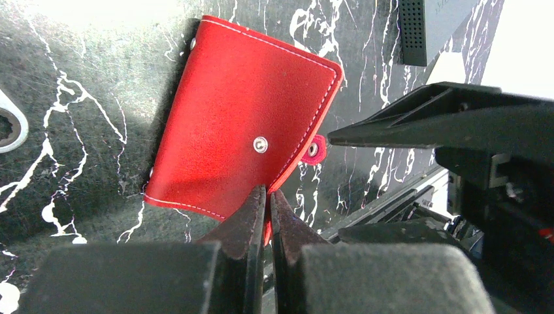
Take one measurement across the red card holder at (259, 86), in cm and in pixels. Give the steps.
Physical span ≈ 9.7 cm
Opposite edges: (172, 107), (321, 154)
Span in pixels = √((321 − 172)² + (154 − 107)²) = 156 px
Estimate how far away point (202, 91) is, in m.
0.146
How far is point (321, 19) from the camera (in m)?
0.215
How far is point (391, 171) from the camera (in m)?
0.390
